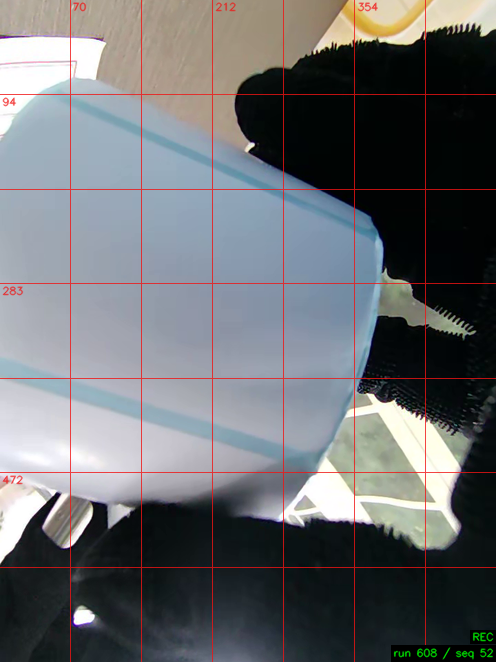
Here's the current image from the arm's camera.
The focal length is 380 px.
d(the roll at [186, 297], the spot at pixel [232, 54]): 344 millimetres
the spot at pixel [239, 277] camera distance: 69 millimetres
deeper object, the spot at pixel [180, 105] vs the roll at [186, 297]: the spot at pixel [180, 105]
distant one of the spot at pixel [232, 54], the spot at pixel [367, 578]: the spot at pixel [232, 54]
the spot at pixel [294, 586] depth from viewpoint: 57 millimetres
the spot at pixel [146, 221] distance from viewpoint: 67 millimetres
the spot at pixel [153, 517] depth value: 73 millimetres
